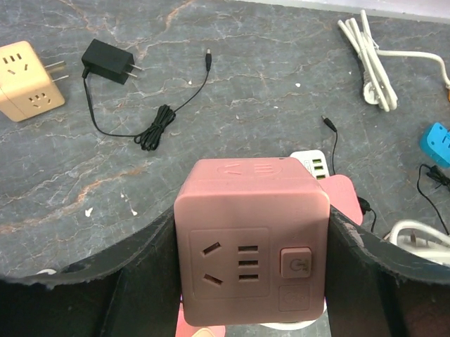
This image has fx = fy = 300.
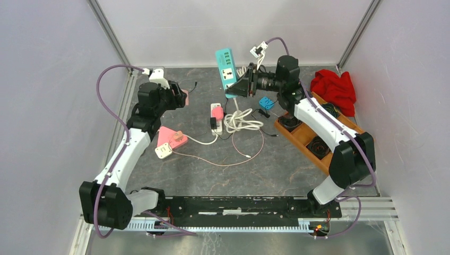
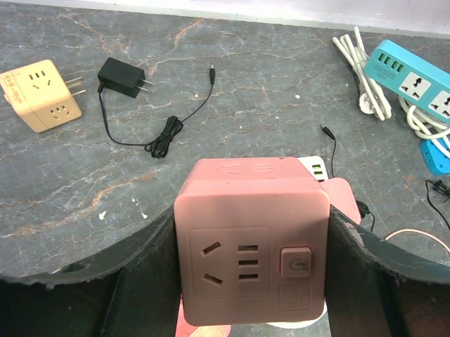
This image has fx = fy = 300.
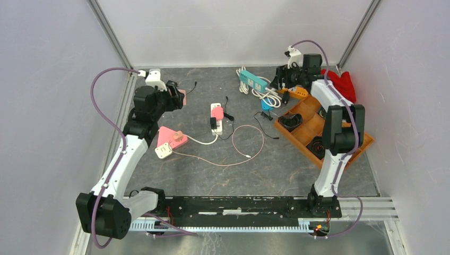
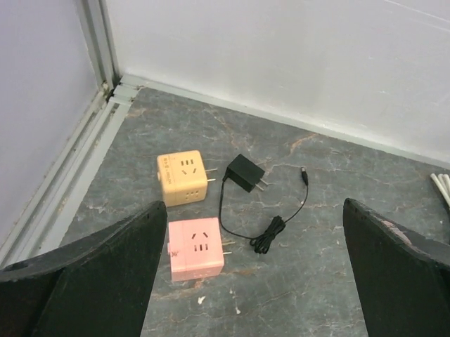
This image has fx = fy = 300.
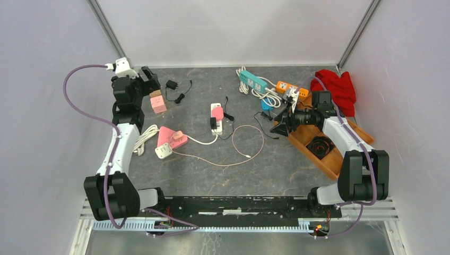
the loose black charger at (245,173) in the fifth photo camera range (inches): 18
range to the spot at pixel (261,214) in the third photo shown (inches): 4
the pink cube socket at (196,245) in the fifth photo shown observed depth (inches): 14
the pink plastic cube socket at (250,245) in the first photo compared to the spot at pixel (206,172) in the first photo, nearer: pink plastic cube socket at (250,245) in the first photo
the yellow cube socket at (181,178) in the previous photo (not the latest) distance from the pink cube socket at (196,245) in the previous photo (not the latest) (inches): 4
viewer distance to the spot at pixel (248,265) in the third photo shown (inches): 5
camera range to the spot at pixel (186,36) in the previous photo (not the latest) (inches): 19
